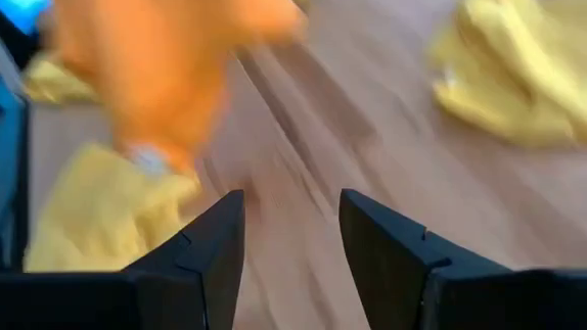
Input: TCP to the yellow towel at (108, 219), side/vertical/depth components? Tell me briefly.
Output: To get to the yellow towel at (108, 219): 15.5 centimetres left, 11.3 centimetres down and 16.5 centimetres forward.
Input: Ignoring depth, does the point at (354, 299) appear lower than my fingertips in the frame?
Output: Yes.
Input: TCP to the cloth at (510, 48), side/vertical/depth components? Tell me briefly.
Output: To get to the cloth at (510, 48): 24.1 centimetres right, 3.2 centimetres up and 25.8 centimetres forward.
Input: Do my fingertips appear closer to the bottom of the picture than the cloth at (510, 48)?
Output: Yes.
